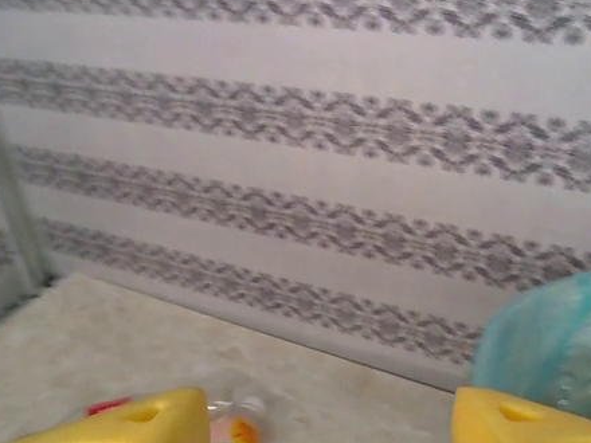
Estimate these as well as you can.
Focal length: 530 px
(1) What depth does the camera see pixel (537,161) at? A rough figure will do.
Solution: approximately 49 centimeters
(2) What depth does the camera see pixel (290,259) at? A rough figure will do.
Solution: approximately 70 centimeters
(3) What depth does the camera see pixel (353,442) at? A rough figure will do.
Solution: approximately 62 centimeters
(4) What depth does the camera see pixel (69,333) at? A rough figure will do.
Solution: approximately 81 centimeters
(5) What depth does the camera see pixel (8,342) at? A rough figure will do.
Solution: approximately 80 centimeters
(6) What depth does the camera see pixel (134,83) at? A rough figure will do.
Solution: approximately 67 centimeters
